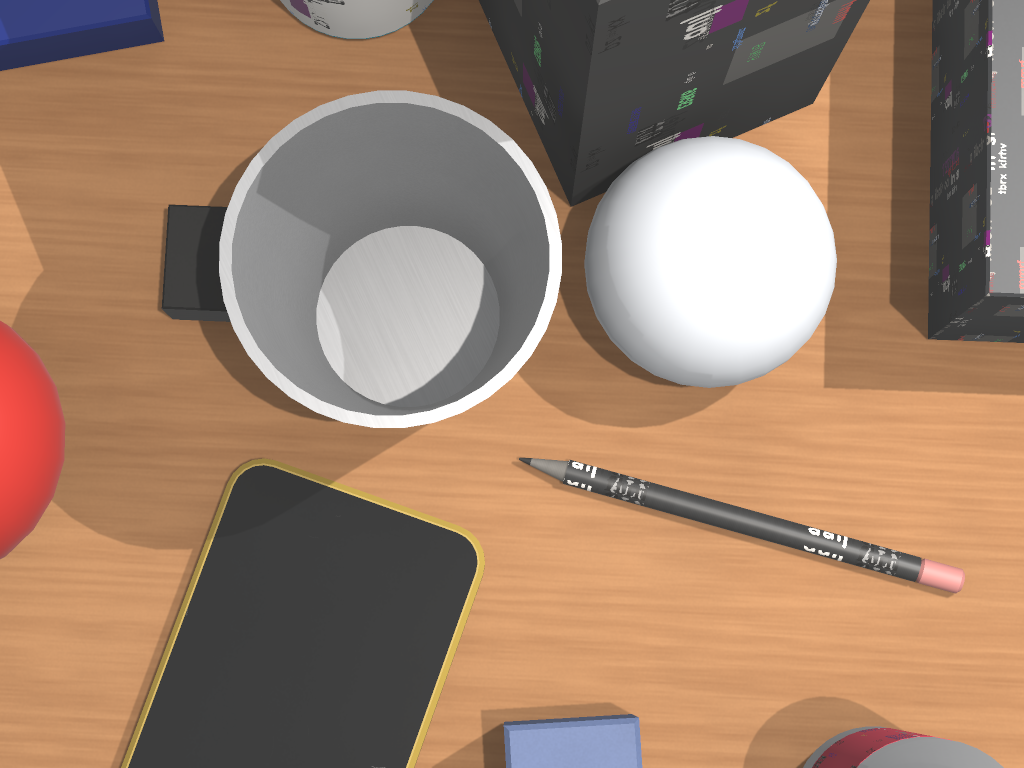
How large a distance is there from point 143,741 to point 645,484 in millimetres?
153

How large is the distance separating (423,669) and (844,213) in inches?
6.86

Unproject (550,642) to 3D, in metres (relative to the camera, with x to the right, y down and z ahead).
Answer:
(0.011, 0.071, 0.587)

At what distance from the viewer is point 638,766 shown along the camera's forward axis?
54.9cm

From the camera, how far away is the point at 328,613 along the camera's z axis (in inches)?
22.84

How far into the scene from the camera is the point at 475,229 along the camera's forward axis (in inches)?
22.78

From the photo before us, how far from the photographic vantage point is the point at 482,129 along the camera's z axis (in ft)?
1.677

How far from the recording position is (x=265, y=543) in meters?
0.582

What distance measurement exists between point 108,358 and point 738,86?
0.631ft

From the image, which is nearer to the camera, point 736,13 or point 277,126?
point 736,13

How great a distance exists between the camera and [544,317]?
0.505m

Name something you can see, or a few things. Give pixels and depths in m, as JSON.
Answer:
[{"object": "ball", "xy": [710, 261], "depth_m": 0.534}]

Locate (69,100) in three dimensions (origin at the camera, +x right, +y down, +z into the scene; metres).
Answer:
(-0.126, -0.081, 0.606)

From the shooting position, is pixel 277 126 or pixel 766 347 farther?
pixel 277 126

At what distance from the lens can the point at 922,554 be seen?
0.591 meters

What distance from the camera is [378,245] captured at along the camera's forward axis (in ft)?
1.959

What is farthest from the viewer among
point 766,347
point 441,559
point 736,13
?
point 441,559
